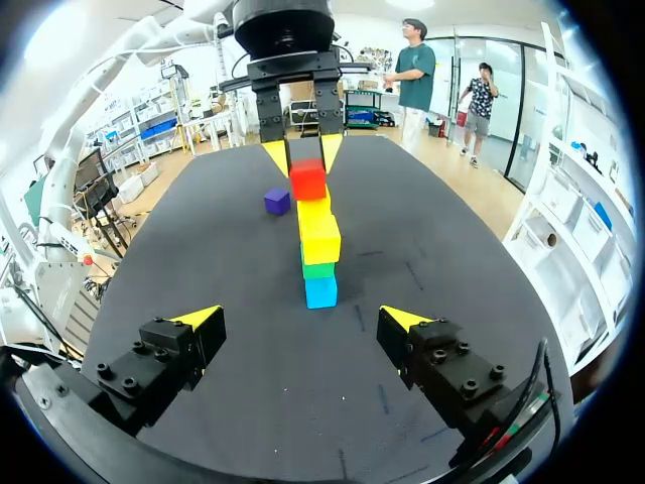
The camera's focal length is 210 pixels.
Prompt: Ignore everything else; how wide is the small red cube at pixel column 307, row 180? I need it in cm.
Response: around 3.1 cm

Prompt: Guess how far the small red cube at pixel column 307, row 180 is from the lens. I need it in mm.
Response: around 186 mm

